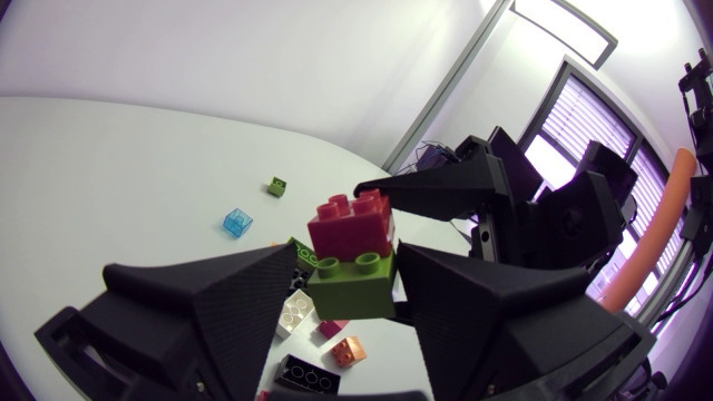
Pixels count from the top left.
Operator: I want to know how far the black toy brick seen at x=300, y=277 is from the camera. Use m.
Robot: 0.317
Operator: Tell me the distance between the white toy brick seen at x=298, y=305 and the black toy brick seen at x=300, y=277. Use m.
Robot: 0.048
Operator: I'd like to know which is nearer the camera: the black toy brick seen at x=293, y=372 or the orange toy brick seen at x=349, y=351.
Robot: black toy brick
